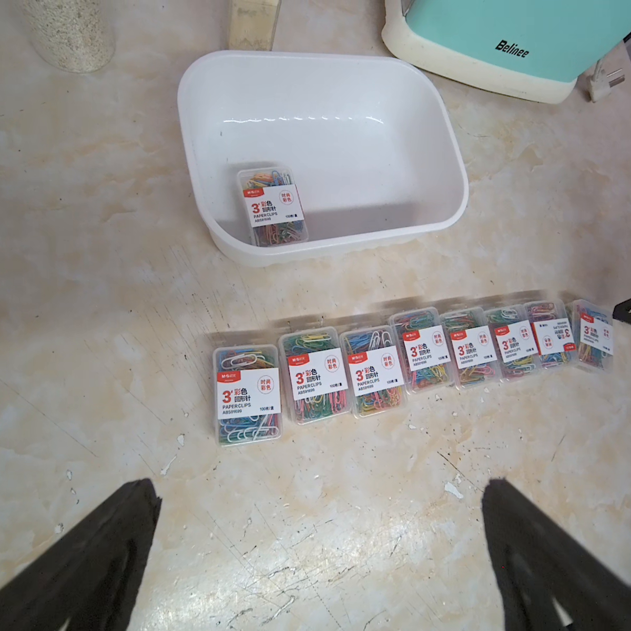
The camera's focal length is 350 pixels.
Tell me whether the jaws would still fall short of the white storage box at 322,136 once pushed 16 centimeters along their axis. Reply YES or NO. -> YES
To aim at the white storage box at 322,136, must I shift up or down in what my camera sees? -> up
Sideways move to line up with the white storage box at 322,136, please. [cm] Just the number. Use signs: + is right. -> +1.2
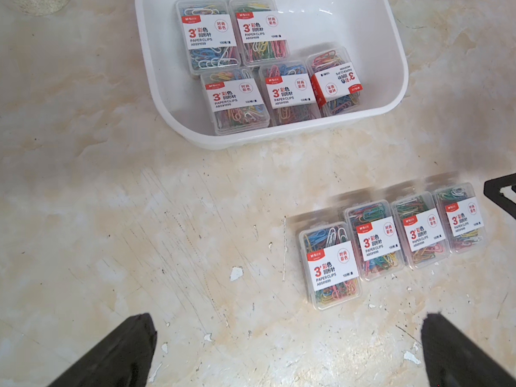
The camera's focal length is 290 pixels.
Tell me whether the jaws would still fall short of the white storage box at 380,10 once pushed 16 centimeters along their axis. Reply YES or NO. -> YES
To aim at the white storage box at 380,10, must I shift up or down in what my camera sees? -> up
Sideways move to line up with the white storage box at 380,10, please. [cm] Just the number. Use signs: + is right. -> +10.7
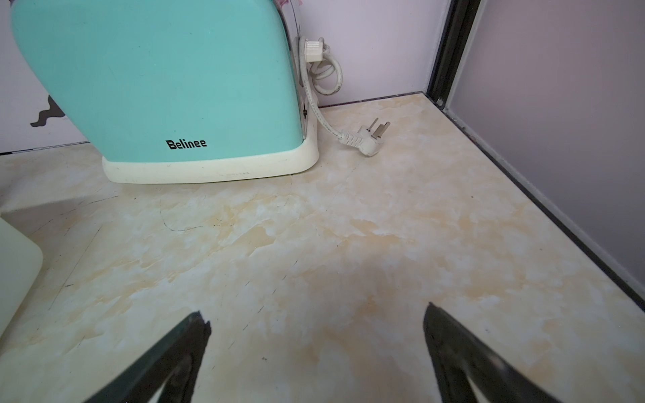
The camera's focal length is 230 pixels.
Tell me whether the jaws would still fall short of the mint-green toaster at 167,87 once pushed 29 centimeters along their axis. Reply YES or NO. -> NO
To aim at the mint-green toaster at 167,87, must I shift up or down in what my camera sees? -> up
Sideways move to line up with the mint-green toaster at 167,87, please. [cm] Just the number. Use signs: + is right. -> -14.5
